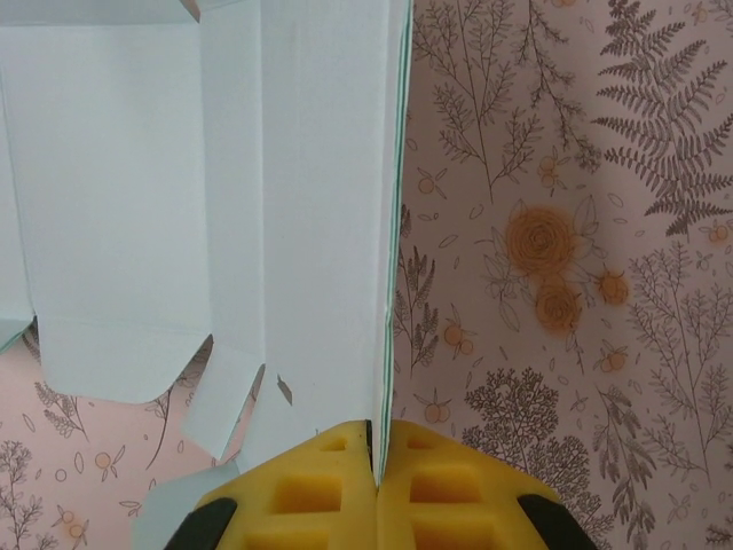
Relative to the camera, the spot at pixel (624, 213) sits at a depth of 27.9 cm.
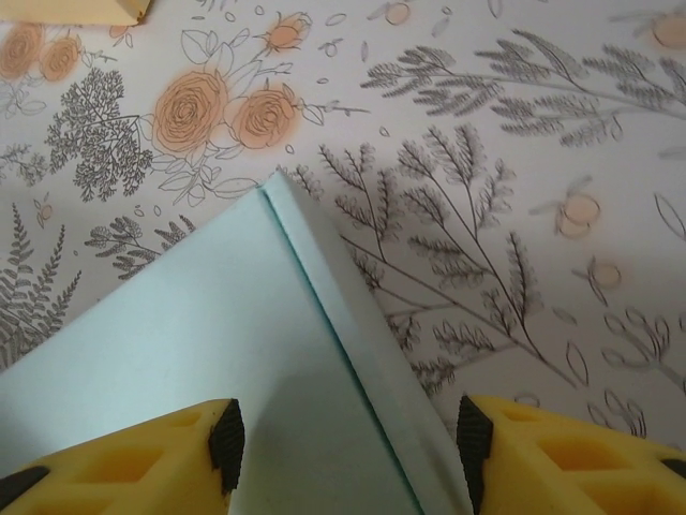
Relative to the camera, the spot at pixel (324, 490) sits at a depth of 8.9 cm.
